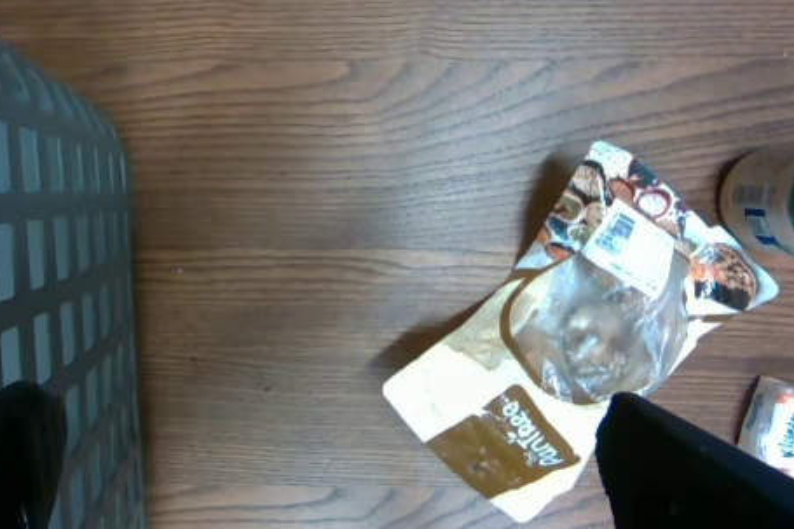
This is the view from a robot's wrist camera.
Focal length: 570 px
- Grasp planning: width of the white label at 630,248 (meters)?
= 0.048
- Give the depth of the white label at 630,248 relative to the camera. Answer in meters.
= 0.319
